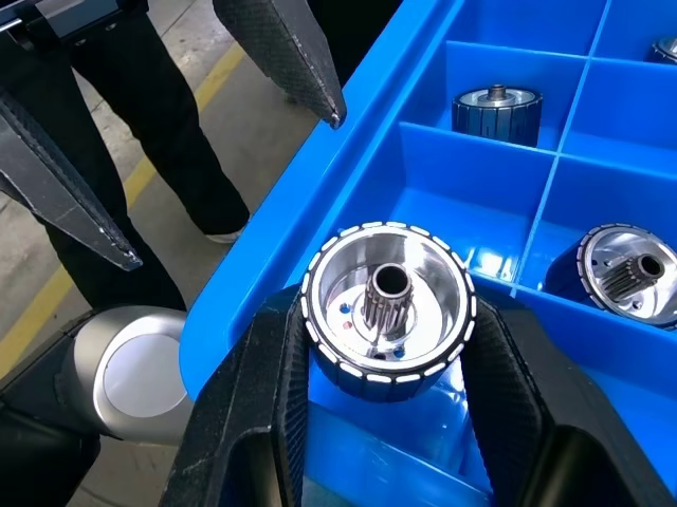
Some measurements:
Looking through the camera, the metal rollers near x=388, y=308 are about 3.2 inches away.
Of the point at x=468, y=147 and the point at x=334, y=276, the more remote from the camera is the point at x=468, y=147.
The extra depth of the point at x=510, y=252 over the point at x=332, y=470 is 2.7 inches.
The scene depth at the point at x=544, y=334 is 2.8 inches.
The estimated depth of the point at x=295, y=463 from the camera is 2.6 inches.
